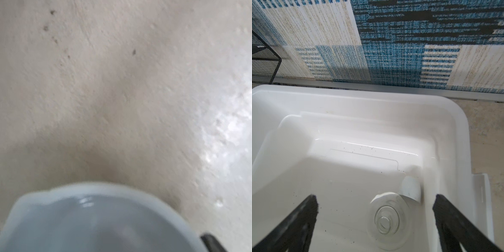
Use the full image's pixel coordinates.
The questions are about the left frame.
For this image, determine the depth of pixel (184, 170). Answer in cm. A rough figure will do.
11cm.
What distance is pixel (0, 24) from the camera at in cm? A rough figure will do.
10cm.
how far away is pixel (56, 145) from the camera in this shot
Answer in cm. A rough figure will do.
11cm.
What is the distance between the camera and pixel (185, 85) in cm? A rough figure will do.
10cm.
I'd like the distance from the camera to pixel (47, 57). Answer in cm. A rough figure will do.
10cm.
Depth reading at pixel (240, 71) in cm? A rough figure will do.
10cm.
